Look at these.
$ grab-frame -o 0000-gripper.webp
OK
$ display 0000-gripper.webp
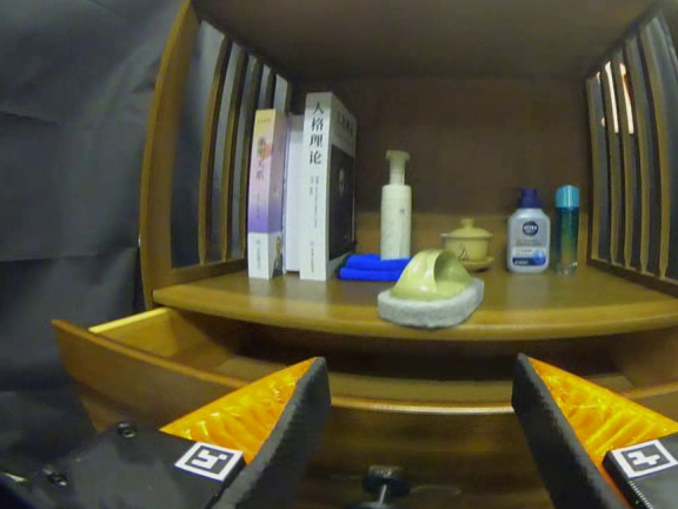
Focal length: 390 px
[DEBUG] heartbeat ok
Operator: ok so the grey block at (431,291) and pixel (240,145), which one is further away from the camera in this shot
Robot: Pixel (240,145)
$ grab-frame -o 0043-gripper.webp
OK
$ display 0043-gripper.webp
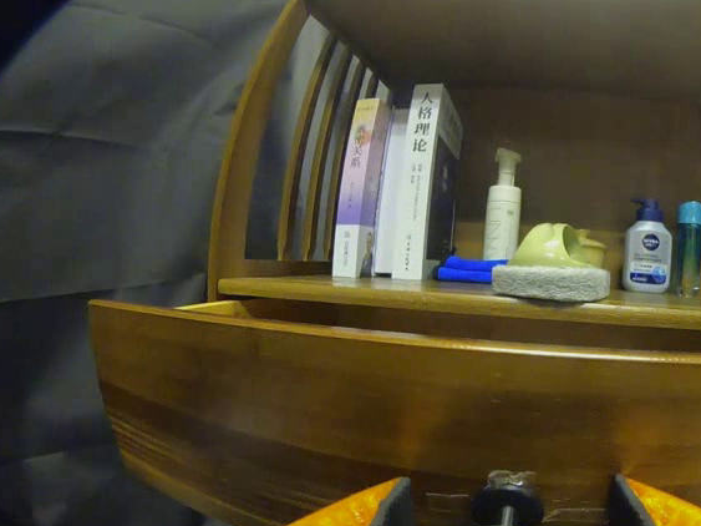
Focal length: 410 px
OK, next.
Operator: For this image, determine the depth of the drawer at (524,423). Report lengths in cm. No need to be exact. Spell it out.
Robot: Twelve centimetres
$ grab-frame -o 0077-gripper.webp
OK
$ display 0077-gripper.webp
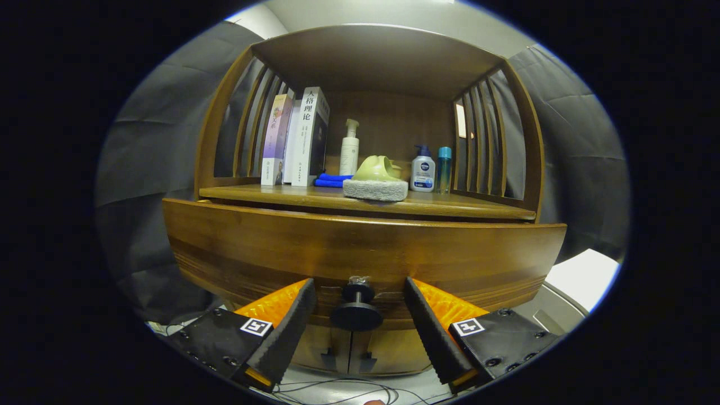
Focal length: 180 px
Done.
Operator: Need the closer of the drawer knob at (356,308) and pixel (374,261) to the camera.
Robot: The drawer knob at (356,308)
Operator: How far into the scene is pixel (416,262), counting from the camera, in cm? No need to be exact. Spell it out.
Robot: Fifteen centimetres
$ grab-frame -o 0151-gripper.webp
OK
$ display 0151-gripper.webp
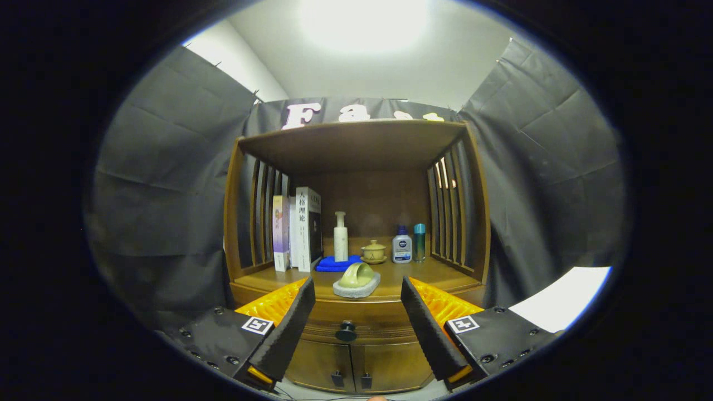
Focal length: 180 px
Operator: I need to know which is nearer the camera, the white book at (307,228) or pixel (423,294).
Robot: Pixel (423,294)
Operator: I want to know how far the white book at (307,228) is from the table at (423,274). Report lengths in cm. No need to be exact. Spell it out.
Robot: Thirty-three centimetres
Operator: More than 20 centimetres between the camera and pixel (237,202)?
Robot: Yes
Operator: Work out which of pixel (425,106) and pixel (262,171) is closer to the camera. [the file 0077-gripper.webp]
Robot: Pixel (262,171)
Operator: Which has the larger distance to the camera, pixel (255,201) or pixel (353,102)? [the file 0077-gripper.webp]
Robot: Pixel (353,102)
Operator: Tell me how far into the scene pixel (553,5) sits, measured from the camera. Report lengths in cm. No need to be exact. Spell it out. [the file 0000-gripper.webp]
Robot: Thirty centimetres
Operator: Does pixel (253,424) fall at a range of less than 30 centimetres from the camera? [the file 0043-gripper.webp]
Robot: Yes
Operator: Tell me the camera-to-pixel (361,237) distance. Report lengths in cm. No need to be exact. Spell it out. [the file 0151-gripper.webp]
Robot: Sixty-six centimetres
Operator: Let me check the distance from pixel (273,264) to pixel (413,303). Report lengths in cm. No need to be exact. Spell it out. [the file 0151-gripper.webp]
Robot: Fifty centimetres
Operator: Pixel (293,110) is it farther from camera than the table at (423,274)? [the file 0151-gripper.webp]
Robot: Yes
